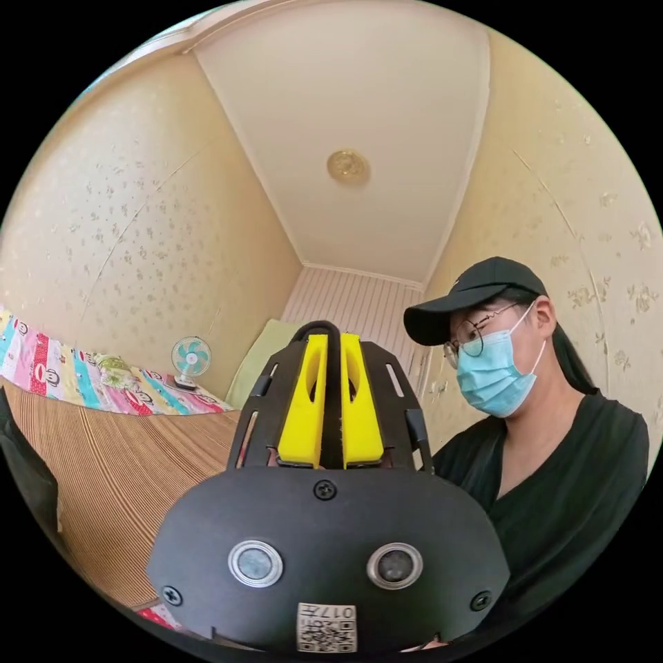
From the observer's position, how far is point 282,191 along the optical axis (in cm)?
184.2

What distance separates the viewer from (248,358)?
7.976ft

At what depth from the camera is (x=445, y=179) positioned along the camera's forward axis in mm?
1246

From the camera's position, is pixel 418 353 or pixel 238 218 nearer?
pixel 238 218

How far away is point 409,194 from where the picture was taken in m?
1.537

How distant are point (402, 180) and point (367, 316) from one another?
70.60 inches

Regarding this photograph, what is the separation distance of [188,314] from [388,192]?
2290 millimetres

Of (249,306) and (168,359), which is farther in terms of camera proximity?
(249,306)

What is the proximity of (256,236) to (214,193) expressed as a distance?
78.1 centimetres

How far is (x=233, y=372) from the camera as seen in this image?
2293 mm

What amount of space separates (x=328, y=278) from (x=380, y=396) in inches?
125.29

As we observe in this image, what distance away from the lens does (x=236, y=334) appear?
7.283ft

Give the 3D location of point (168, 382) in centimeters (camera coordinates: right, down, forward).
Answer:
(-138.8, 37.3, 125.0)

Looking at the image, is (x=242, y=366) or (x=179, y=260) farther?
(x=242, y=366)

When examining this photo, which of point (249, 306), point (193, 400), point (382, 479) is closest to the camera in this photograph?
point (382, 479)

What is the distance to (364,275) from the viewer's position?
9.986 feet

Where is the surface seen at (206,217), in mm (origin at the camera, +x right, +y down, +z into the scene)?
(-1207, -1133, 1386)

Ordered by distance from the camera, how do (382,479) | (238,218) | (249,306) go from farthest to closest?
(249,306)
(238,218)
(382,479)

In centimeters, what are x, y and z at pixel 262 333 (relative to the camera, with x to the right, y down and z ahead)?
(-100.2, -5.7, 258.3)

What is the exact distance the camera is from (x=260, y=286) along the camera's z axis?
2.419 m

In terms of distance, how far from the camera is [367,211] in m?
1.907

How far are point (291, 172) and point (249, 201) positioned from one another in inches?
22.40

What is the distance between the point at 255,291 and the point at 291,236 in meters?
1.018
